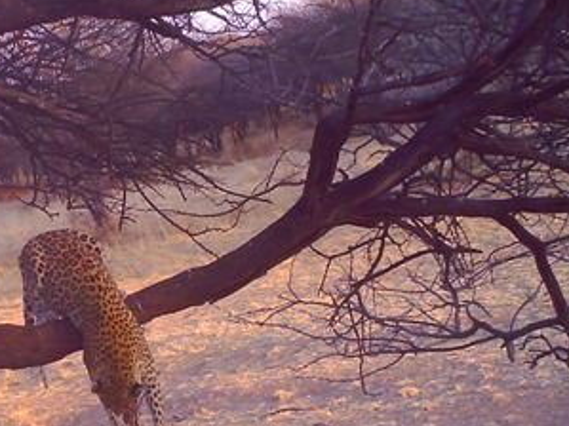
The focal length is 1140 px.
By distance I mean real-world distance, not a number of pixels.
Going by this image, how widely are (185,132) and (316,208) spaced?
1.85m

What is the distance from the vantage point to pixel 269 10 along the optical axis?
6.00 metres

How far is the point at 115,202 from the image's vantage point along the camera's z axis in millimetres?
6529

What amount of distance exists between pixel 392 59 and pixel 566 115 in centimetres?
181

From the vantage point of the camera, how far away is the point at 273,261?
15.1 feet

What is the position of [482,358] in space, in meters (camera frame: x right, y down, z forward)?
(2.20, 1.63, 13.11)

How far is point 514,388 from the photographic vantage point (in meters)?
11.5

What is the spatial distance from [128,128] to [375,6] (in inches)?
80.2

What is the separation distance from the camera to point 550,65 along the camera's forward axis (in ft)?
15.8

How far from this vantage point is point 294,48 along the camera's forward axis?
5.10 meters

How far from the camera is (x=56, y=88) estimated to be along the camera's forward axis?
5880 millimetres

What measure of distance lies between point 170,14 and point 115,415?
85.7 inches

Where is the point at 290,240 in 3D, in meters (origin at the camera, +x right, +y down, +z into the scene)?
(0.02, 0.11, 4.46)

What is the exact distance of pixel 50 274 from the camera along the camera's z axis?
19.8 feet

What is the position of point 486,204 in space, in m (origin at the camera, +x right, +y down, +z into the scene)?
(0.76, -0.03, 4.45)

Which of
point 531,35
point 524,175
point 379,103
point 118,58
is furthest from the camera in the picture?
point 118,58

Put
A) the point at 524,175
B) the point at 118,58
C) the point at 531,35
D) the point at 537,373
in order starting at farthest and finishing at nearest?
the point at 537,373, the point at 118,58, the point at 524,175, the point at 531,35

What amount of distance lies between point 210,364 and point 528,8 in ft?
37.1

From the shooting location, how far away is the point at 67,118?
4.87 meters

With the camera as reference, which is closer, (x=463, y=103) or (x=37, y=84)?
(x=463, y=103)

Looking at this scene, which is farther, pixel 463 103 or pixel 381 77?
pixel 381 77

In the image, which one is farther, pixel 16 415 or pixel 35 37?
pixel 16 415

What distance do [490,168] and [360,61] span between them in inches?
61.1
